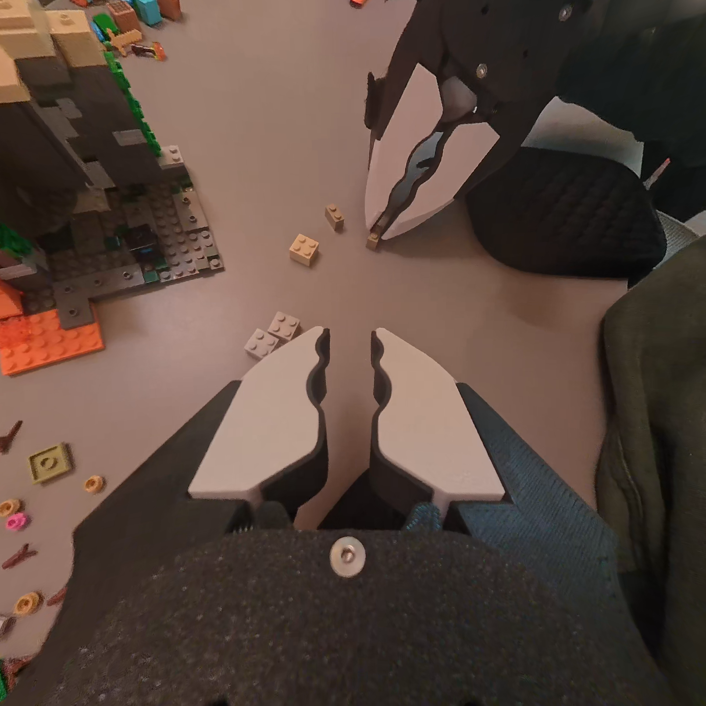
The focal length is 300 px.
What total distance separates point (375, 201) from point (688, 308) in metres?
0.221

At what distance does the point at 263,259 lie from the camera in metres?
0.216

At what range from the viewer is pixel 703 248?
0.215m

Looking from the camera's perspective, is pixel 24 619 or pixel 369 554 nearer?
pixel 369 554

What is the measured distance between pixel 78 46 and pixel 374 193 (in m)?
0.163

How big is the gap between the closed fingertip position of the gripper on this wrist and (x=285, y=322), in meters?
0.067

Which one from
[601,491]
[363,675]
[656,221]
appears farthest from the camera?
[656,221]

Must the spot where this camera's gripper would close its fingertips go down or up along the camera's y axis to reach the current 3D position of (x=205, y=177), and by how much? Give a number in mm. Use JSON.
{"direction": "up", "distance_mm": 127}

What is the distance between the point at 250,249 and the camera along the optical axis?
0.711 feet

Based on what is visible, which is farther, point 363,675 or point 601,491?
point 601,491

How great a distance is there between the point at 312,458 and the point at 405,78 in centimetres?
21.0

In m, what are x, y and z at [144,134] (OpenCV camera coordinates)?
(-0.131, -0.138, 0.186)

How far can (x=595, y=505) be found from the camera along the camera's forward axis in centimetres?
20.0

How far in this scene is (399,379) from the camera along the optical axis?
0.095 m

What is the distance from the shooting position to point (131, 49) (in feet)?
0.839

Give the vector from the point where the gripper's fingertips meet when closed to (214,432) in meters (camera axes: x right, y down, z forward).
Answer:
(-0.034, 0.029, -0.068)

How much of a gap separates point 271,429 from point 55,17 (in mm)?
222

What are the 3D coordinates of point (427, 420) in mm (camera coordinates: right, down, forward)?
(20, 19, 81)

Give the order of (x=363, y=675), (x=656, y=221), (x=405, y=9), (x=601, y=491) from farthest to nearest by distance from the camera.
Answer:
1. (x=405, y=9)
2. (x=656, y=221)
3. (x=601, y=491)
4. (x=363, y=675)

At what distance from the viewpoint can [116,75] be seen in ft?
0.514

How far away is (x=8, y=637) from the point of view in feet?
0.443

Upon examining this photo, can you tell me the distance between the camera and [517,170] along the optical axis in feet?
0.854

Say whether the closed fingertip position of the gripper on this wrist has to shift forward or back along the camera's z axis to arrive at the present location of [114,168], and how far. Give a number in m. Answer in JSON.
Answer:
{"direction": "forward", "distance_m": 0.053}

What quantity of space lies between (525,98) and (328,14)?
0.290 m

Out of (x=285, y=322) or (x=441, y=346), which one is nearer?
(x=285, y=322)

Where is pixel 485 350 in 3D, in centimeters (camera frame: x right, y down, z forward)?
(10.0, -0.2, 22.3)

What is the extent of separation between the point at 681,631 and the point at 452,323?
210 millimetres
